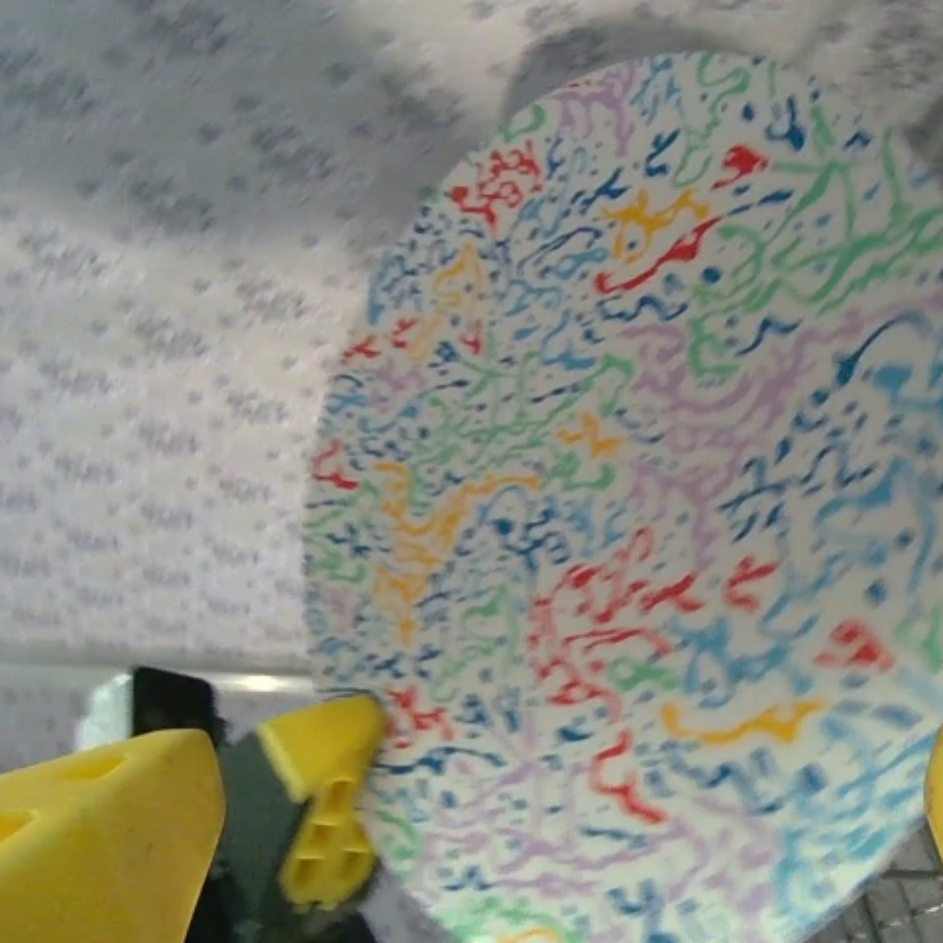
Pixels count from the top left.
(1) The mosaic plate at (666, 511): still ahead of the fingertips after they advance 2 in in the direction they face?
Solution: Yes.
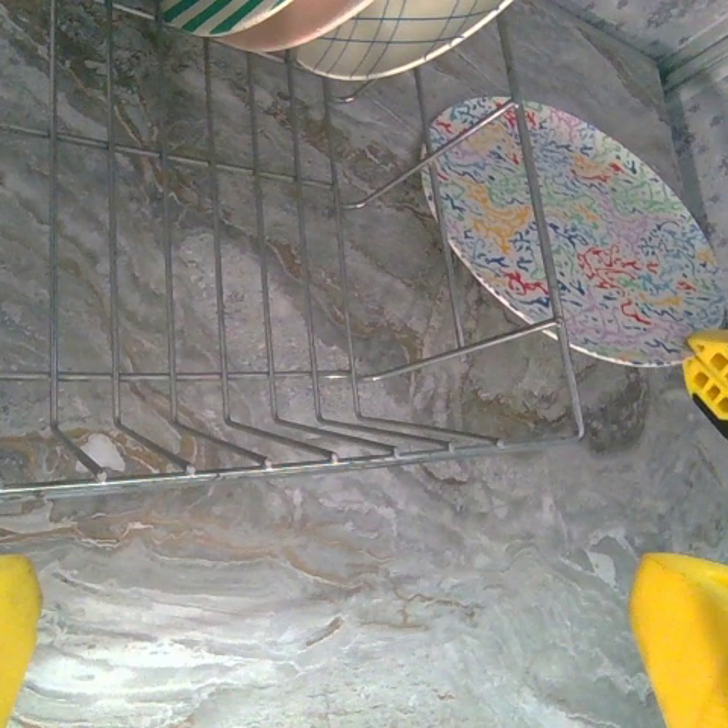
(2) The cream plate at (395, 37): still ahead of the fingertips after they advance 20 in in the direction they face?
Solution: No.
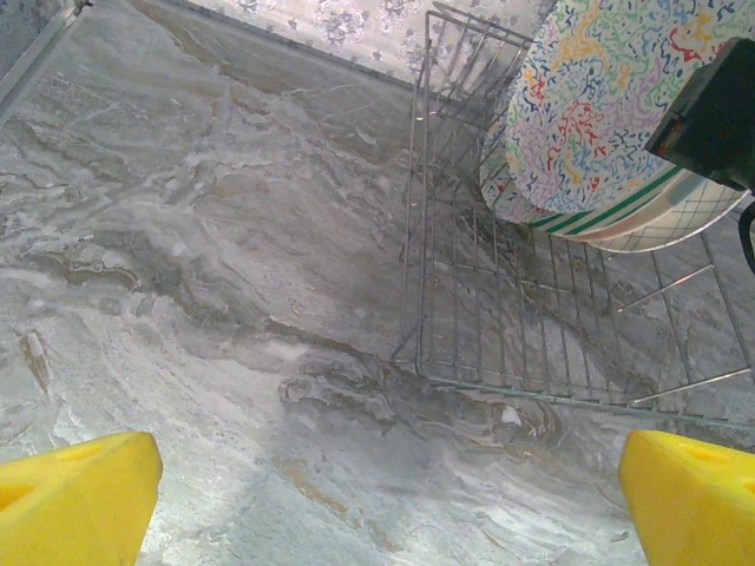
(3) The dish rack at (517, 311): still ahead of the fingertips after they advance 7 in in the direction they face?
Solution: Yes.
